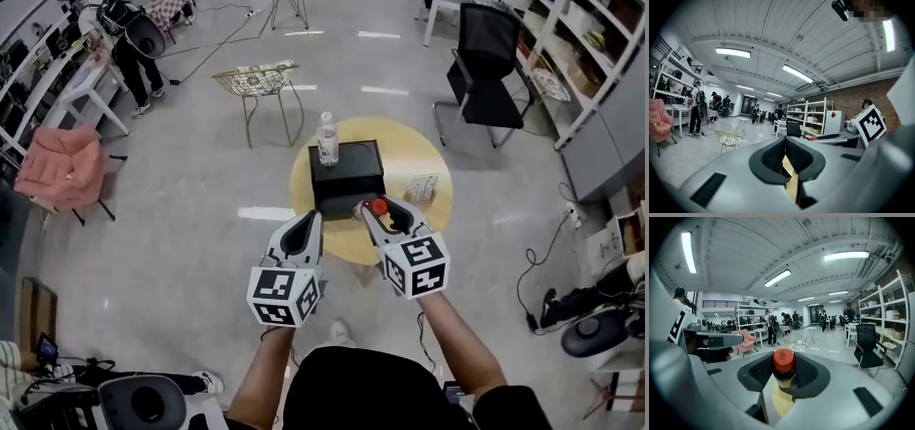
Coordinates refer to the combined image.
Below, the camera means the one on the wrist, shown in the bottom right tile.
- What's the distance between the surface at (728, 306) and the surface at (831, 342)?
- I'd say 36.6ft.
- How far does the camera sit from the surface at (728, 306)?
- I'd estimate 22.8ft.
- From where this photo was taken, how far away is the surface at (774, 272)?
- Maybe 6.6ft.
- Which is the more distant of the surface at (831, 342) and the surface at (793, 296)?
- Farther: the surface at (793, 296)
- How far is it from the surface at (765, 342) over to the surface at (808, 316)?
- Straight line: 15.3ft.
